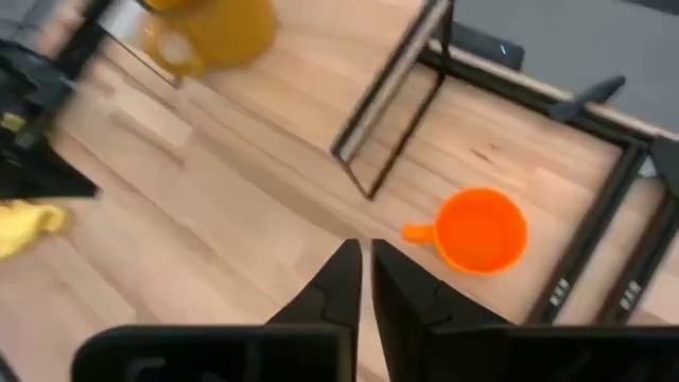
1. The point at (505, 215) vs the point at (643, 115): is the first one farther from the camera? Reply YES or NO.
NO.
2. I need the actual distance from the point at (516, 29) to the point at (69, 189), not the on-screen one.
From the point at (516, 29) to the point at (69, 189) it is 1416 millimetres.
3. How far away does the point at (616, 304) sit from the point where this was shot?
From the lens, the point at (616, 304) is about 358 millimetres away.
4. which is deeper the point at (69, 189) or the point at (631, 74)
Comparing the point at (69, 189) with the point at (631, 74), the object at greater depth is the point at (631, 74).
